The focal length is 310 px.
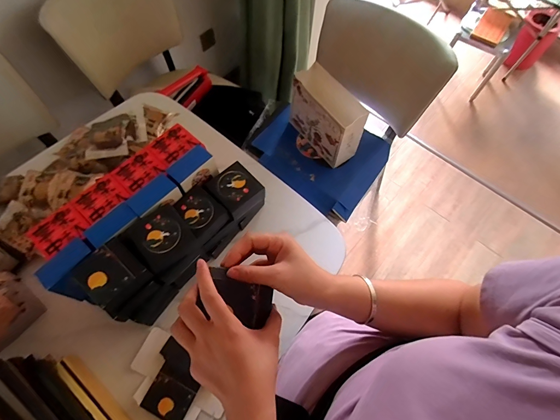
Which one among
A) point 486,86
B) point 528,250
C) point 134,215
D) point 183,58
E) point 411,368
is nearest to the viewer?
point 411,368

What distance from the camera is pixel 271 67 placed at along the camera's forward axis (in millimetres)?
1502

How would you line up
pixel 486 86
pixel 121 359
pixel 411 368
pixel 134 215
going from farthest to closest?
pixel 486 86
pixel 121 359
pixel 134 215
pixel 411 368

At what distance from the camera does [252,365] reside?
32.3cm

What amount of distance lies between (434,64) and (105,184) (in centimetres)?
94.1

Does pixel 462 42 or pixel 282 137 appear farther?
pixel 462 42

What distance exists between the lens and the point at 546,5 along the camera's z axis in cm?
153.2

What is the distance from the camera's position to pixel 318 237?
721 millimetres

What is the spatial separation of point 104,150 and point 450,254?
4.627ft

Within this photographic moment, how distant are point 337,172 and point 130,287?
2.519 feet

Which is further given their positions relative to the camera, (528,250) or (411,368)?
(528,250)

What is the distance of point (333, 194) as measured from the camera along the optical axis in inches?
41.45

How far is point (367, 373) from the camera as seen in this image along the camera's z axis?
338mm

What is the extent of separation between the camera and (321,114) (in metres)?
0.966

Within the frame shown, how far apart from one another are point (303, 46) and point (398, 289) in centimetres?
127.5

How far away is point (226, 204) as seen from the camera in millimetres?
606

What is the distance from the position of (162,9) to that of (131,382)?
3.983 feet

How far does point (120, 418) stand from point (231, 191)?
44.8cm

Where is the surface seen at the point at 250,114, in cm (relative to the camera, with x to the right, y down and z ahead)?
(-12.0, -38.6, 126.1)

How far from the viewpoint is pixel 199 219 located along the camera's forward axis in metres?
0.591

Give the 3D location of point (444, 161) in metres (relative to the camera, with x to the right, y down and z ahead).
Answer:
(0.840, -0.249, 1.596)

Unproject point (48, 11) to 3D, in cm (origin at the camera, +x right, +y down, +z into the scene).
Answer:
(-66.8, -57.3, 90.4)

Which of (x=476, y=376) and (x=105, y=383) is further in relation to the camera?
(x=105, y=383)
